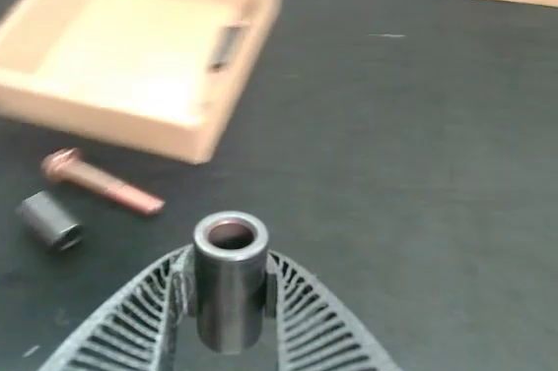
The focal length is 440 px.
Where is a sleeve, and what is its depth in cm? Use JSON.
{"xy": [230, 283], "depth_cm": 11.1}
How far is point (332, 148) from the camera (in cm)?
29.8
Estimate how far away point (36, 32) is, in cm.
32.4
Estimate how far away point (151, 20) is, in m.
0.354
